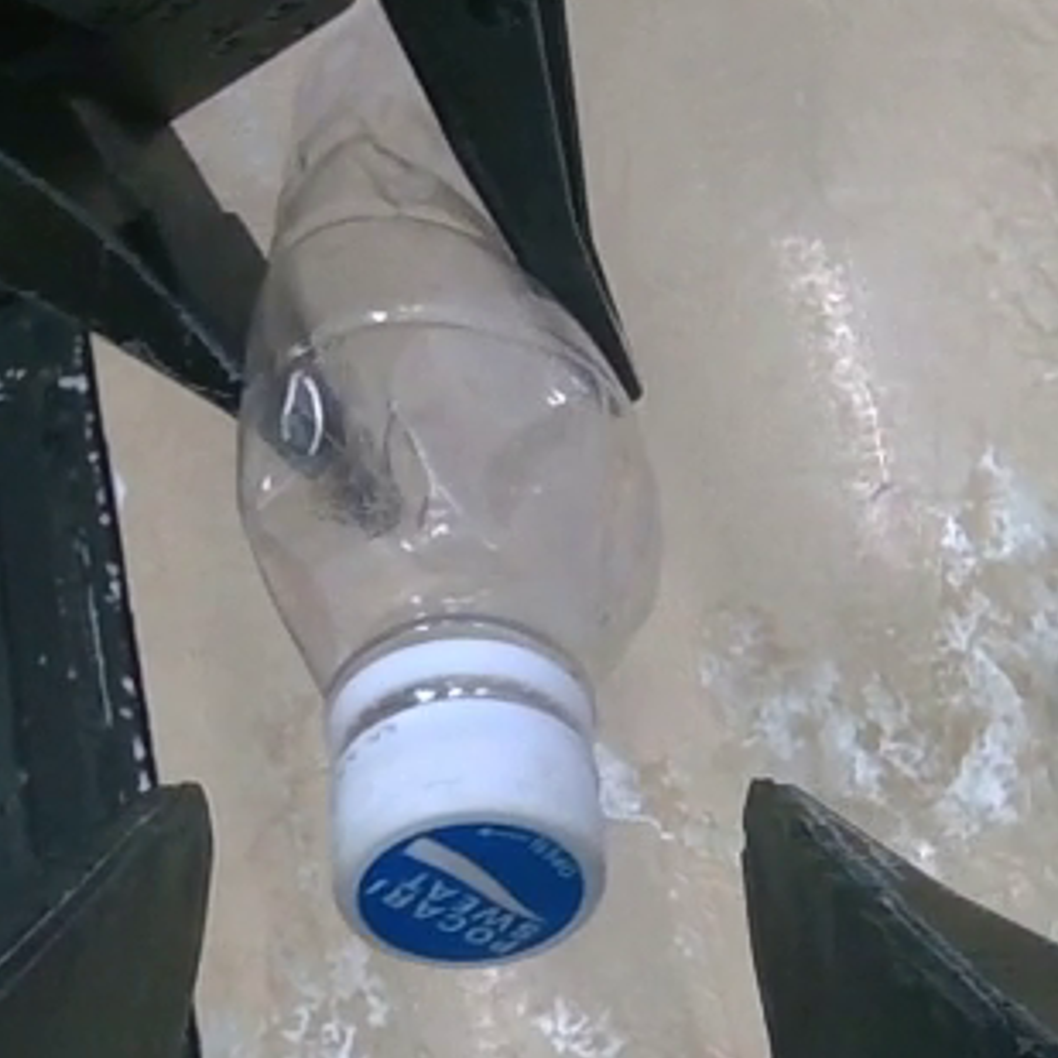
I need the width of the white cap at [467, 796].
2.8 cm.
